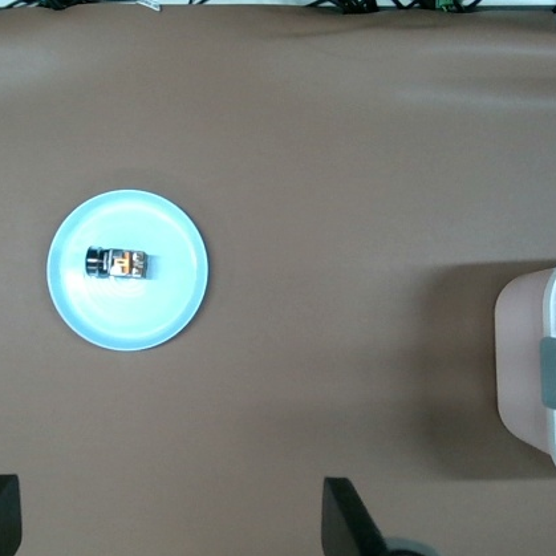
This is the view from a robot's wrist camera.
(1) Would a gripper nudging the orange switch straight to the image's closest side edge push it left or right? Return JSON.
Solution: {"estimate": "left"}
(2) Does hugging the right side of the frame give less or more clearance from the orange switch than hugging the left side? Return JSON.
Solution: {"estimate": "more"}
